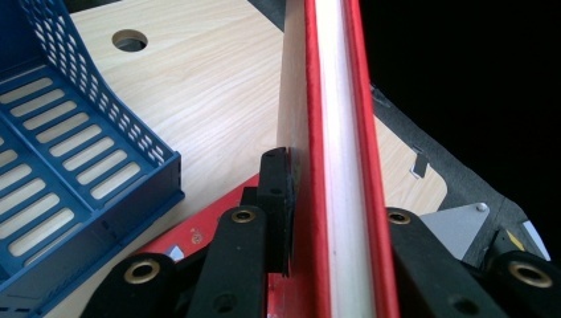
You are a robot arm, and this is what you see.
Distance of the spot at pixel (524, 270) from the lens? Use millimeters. About 60 mm.
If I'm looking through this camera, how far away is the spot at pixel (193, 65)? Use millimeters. About 447 mm.
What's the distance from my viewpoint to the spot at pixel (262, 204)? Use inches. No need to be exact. About 3 in.
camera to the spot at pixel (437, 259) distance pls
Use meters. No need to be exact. About 0.06 m.
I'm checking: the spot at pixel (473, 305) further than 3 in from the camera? No.
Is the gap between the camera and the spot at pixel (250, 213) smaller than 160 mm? Yes.
